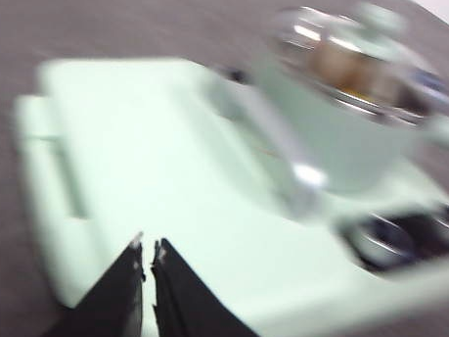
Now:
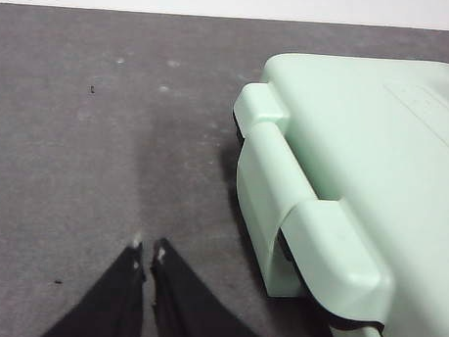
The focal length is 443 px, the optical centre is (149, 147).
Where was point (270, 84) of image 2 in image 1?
[43, 98]
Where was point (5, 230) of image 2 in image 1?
out of view
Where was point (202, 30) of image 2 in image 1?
out of view
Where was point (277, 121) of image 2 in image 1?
[48, 138]
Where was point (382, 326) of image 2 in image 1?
hidden
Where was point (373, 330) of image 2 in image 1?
hidden
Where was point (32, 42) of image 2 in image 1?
out of view
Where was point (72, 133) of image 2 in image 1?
out of view
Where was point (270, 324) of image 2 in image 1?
[49, 297]
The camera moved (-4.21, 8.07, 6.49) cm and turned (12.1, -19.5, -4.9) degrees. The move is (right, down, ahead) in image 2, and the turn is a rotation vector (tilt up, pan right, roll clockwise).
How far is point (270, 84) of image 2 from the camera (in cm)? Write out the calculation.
In image 1: (43, 98)
Lens distortion: small
Corrected for the turn = (43, 98) rotated by (-12.1, 19.5, 4.9) degrees = (197, 191)
Disparity in y = 191 − 84 = 107 px
Pixels from centre = 191 − 147 = 44 px
Depth = (focal length × move down − pixels from centre × move ahead) ÷ disparity = (443 × 8.07 − 44 × 6.49) ÷ 107 = (3575.01 − 285.56) ÷ 107 = 3289.45 ÷ 107 = 30.7 cm
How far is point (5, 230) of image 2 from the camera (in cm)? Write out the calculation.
In image 1: out of view, so can't triangulate
Estimated depth ≈ 28.3 cm
